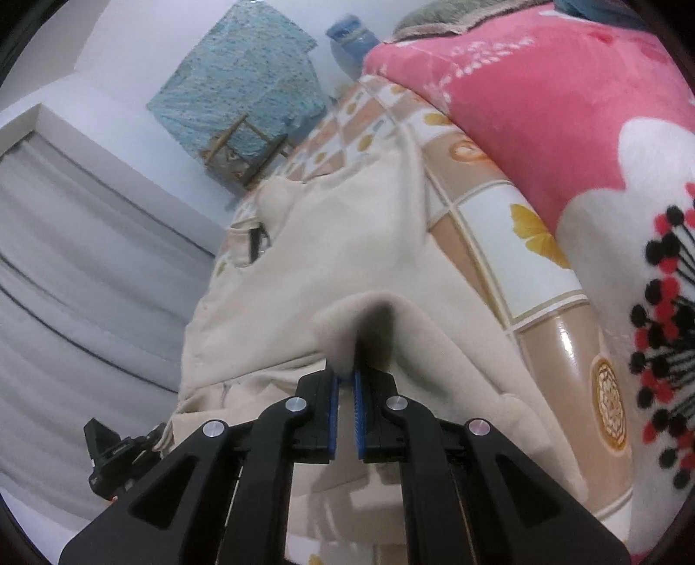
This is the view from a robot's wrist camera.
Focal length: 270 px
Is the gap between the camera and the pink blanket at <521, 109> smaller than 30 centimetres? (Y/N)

Y

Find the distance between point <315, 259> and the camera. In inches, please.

9.4 inches

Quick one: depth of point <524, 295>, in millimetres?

110 millimetres

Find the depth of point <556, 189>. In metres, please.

0.111 metres

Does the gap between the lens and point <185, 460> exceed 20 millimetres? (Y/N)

Y

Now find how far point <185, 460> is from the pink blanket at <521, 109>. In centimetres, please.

25.8 centimetres

